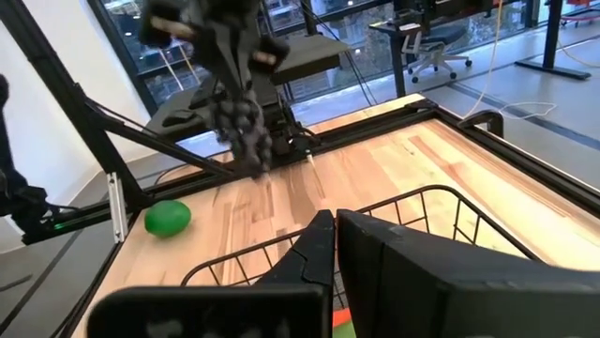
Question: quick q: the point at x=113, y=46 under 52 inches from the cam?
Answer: no

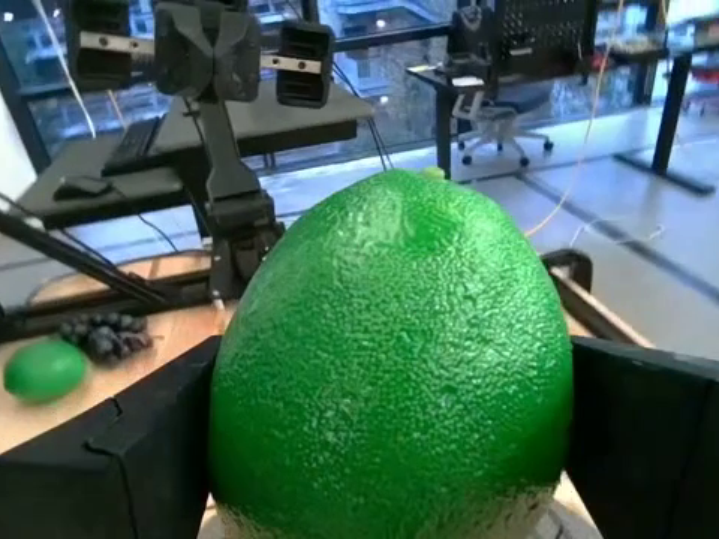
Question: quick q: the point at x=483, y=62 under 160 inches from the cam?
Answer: yes

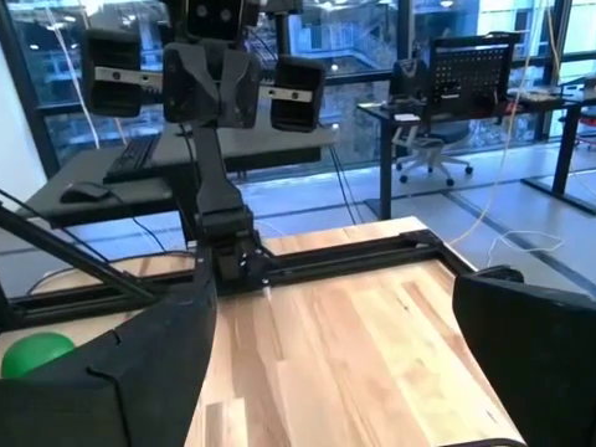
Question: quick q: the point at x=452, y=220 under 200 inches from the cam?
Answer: yes

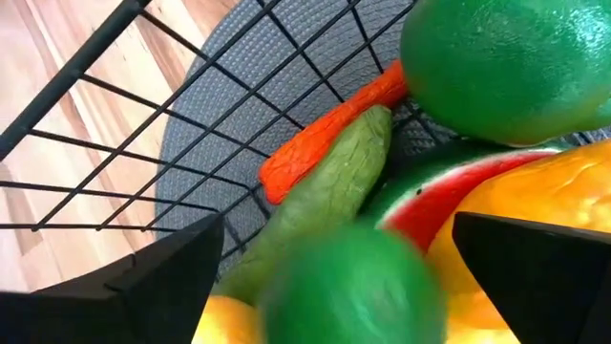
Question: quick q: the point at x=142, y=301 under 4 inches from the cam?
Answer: yes

